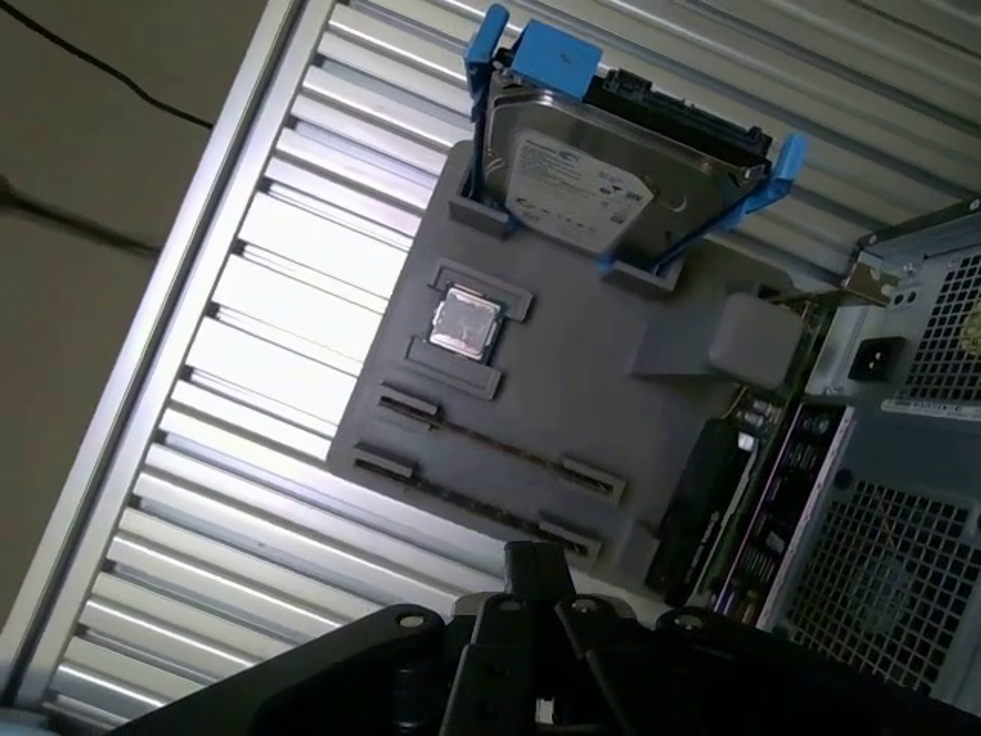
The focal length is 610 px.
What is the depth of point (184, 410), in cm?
34.7
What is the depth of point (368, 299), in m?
0.35
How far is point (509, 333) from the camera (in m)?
0.34
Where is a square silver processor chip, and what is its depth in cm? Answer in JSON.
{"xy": [465, 318], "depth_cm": 33.3}
